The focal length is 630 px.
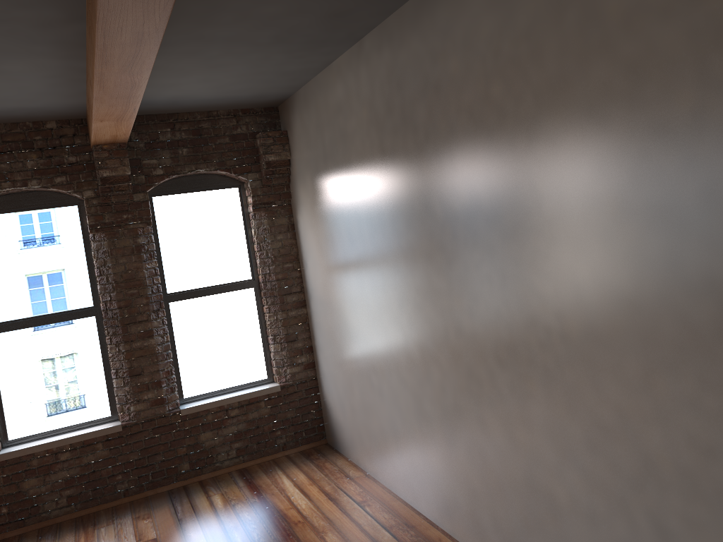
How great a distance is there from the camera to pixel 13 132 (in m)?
5.23

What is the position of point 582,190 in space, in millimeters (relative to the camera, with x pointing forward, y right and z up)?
(2625, 929, 218)

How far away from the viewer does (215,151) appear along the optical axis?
589 cm

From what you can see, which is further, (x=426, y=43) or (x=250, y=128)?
(x=250, y=128)

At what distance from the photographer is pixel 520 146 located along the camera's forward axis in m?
2.94

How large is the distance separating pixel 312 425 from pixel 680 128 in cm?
491

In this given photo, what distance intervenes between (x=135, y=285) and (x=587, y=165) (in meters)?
4.30

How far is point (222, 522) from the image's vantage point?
4841mm

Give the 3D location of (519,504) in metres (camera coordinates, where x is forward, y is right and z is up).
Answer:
(3.38, 0.85, -1.42)

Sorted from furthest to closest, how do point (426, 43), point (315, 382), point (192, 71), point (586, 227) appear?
point (315, 382) → point (192, 71) → point (426, 43) → point (586, 227)

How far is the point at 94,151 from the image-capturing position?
5.31m

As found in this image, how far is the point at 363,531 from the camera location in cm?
439

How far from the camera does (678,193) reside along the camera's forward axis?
87.0 inches

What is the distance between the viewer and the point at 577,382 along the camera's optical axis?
2.83 metres

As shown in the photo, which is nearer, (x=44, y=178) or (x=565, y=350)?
(x=565, y=350)

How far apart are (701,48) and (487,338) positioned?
1.85 metres

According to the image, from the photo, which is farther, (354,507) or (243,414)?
(243,414)

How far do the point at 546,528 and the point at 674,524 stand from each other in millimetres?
882

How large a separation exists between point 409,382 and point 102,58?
2805 mm

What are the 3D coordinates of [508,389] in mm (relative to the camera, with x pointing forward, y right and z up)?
(3325, 779, -786)

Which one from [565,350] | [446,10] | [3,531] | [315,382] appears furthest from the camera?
[315,382]

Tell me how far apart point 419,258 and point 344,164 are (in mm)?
1231

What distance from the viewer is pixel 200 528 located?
189 inches
